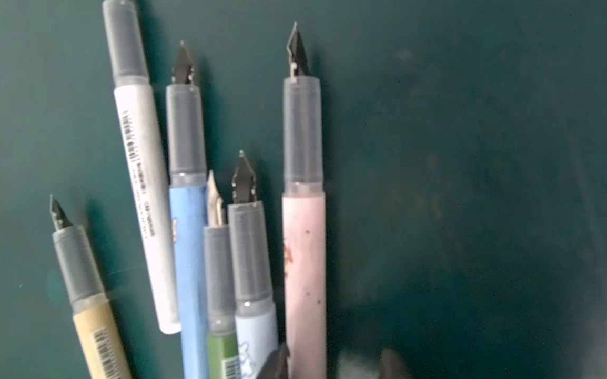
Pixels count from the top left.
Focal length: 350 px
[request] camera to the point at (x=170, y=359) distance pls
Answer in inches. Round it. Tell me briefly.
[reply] Measured from the camera, the point at (x=170, y=359) is 5 in away.
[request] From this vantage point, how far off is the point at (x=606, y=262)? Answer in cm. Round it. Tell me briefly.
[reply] The estimated depth of the point at (x=606, y=262) from the camera is 7 cm.
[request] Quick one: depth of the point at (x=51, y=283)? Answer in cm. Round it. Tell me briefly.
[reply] From the lens, the point at (x=51, y=283) is about 17 cm away.
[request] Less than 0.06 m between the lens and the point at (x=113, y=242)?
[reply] No
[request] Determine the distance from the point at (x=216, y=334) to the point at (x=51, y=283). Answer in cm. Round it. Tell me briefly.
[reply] Straight-line distance, the point at (x=216, y=334) to the point at (x=51, y=283): 10 cm.
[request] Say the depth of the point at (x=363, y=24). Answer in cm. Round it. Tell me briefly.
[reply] The distance between the lens and the point at (x=363, y=24) is 10 cm.
